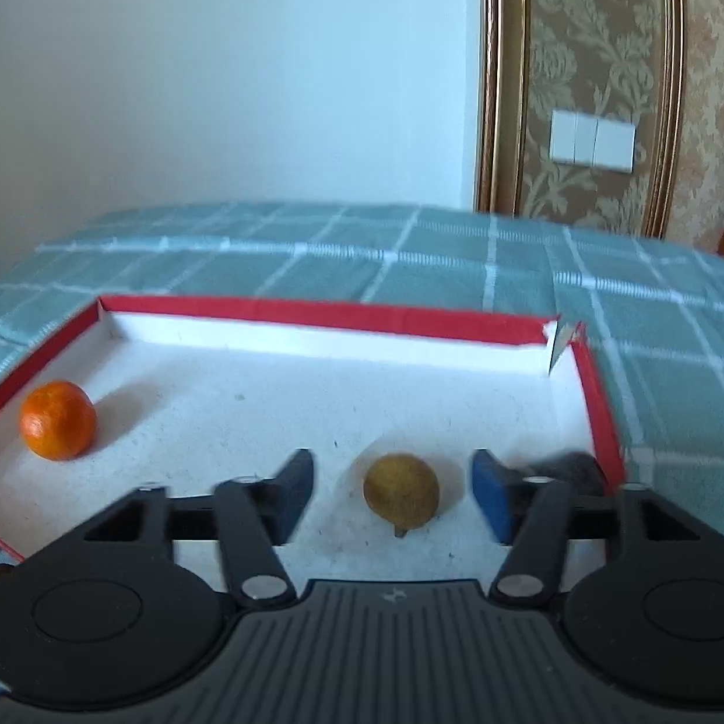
Prompt: Does the brown fruit measure less than 47 millimeters from side to side?
Response: yes

Prompt: Determine the distance from the brown fruit at (400,490) to the small orange at (58,420). I need it in millimeters. Use a full sentence.
Response: The segment joining the brown fruit and the small orange has a length of 171 millimeters.

